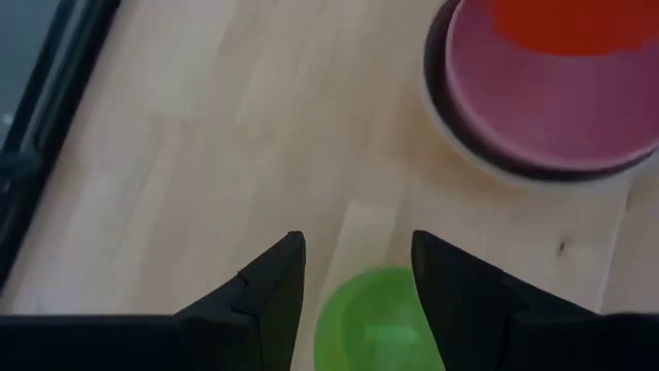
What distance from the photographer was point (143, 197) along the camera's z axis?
32.7 cm

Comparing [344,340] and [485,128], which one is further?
[344,340]

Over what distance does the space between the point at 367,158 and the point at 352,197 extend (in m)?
0.04

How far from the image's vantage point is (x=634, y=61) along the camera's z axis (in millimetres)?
225

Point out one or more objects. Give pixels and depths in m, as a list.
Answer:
- green bowl (376, 325): 0.286 m

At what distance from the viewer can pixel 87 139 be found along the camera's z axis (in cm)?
34.3

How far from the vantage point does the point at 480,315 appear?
68 mm

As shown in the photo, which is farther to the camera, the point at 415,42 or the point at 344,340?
the point at 415,42

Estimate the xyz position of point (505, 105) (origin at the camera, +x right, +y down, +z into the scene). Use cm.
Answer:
(11.8, -5.7, 22.6)

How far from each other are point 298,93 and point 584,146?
0.23m

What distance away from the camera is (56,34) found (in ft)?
1.12

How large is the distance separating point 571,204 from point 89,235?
1.476 ft

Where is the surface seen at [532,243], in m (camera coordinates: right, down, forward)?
(0.170, 0.046, 0.280)

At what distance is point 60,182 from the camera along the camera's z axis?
0.34 metres

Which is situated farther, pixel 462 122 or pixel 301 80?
pixel 301 80

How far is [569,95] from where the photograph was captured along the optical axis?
0.23 metres

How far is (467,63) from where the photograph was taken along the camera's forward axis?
0.23 meters

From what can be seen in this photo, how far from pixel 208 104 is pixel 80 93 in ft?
0.47
